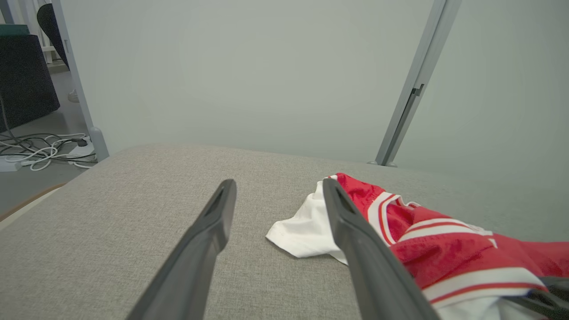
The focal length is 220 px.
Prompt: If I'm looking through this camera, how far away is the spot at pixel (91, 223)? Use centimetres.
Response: 23.7

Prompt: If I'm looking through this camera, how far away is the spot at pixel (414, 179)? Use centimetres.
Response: 40.7

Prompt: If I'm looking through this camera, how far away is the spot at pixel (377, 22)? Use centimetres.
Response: 54.8

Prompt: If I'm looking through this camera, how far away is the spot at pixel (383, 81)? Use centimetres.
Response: 62.2

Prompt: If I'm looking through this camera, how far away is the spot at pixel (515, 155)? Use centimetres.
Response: 71.5

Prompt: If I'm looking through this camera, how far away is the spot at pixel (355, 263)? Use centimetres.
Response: 6.9

